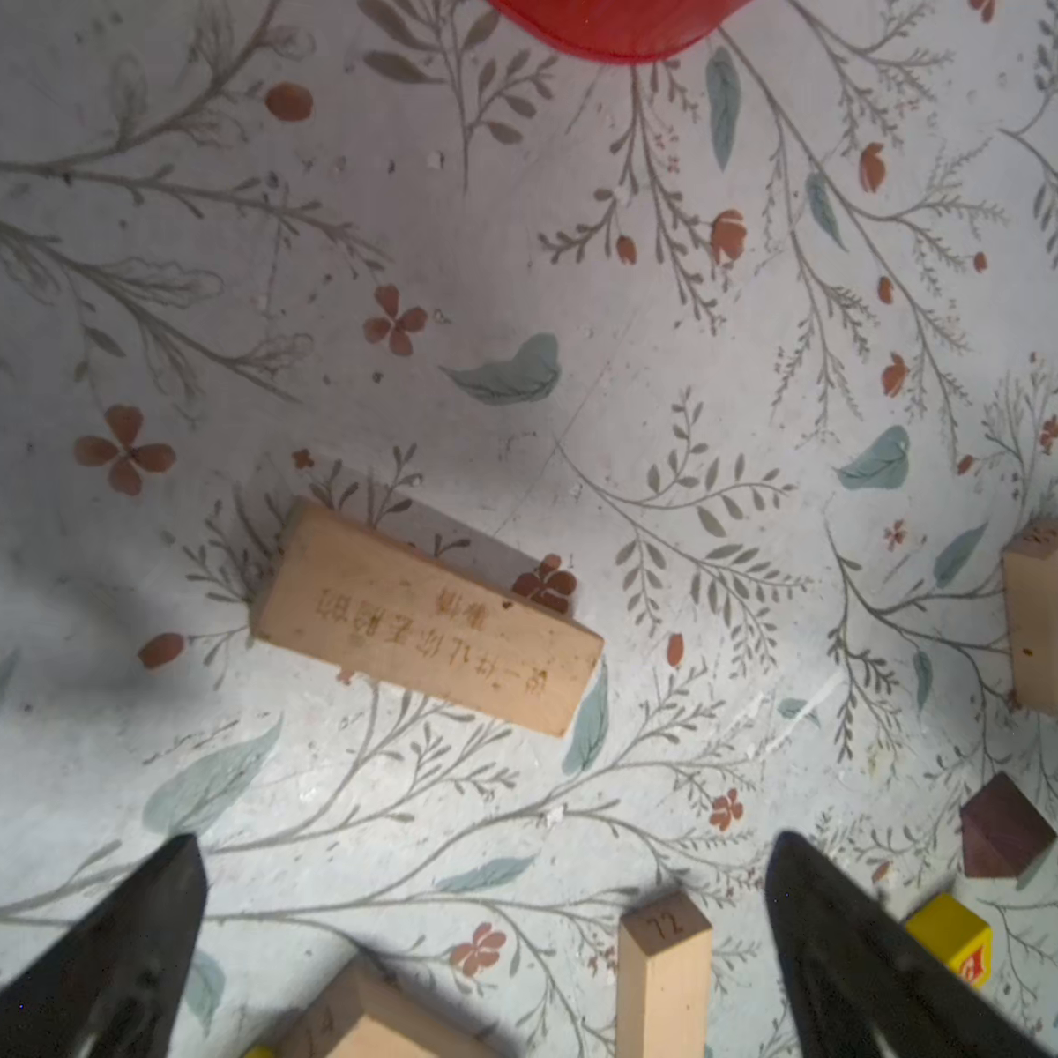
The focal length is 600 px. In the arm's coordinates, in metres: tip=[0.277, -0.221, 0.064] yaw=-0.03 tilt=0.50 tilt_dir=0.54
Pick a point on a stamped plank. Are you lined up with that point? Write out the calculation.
Stamped plank: pixel (424, 618)
Spot straight below the gripper: (388, 720)
Gap right in the picture ≈ 0.004 m
Gap up in the picture ≈ 0.027 m
Picture right, in the arm's axes = (cos(yaw), sin(yaw)) = (cos(-0.03), sin(-0.03)) = (1.000, -0.030)
Picture up, in the arm's axes = (-sin(yaw), cos(yaw)) = (0.030, 1.000)
Move = gap right × picture right + gap up × picture up = 0.004 × (1.000, -0.030) + 0.027 × (0.030, 1.000) = (0.005, 0.027) m
New position = tip + move = (0.277, -0.221) + (0.005, 0.027) = (0.282, -0.194) m
Length of the move = √(0.005² + 0.027²) = 0.027 m
Lined up (within 0.02 m)? 0.027 ≥ 0.02, so no
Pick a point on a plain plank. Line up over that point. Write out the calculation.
Plain plank: pixel (1048, 614)
Spot straight below the gripper: (388, 720)
Gap right in the picture ≈ 0.249 m
Gap up in the picture ≈ -0.007 m, after correcting for the viewing angle (in raw pixels, the point is above the landing spot)
Picture right, in the arm's axes = (cos(yaw), sin(yaw)) = (cos(-0.03), sin(-0.03)) = (1.000, -0.030)
Picture up, in the arm's axes = (-sin(yaw), cos(yaw)) = (0.030, 1.000)
Move = gap right × picture right + gap up × picture up = 0.249 × (1.000, -0.030) + (-0.007) × (0.030, 1.000) = (0.249, -0.014) m
New position = tip + move = (0.277, -0.221) + (0.249, -0.014) = (0.526, -0.235) m
Length of the move = √(0.249² + (-0.014)²) = 0.249 m
Lined up to begin with (within 0.02 m)? 0.249 ≥ 0.02, so no
